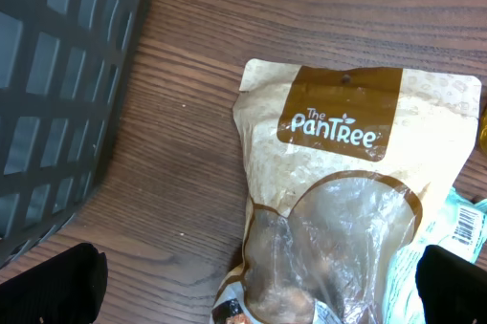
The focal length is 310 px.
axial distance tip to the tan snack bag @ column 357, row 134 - 4 in
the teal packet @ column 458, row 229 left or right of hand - Right
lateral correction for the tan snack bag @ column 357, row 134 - Right
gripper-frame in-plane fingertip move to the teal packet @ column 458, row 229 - Right 6 in, then down 3 in
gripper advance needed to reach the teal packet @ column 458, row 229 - 4 in
